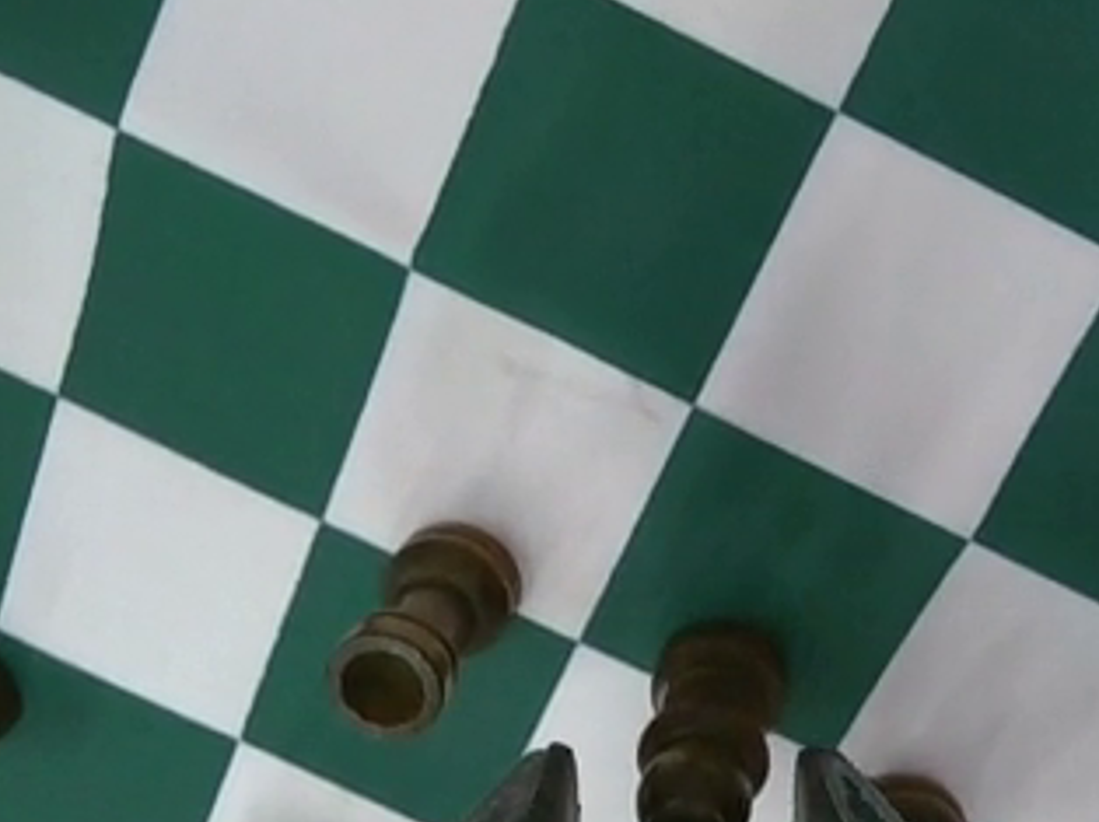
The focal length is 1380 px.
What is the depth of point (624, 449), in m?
0.169
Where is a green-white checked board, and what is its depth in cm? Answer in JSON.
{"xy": [1020, 229], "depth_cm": 15.5}
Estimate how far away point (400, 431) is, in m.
0.172
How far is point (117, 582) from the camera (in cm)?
18.4
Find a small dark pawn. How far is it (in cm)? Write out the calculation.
Pixel: (715, 687)
Endpoints: (644, 734), (767, 761)
Apparent span = √((767 - 644)² + (761 - 734)²) = 126 px
Real span ≈ 1.4 cm
Depth = focal length · real span / apparent span = 1380 · 1.4 / 126 = 15.3 cm
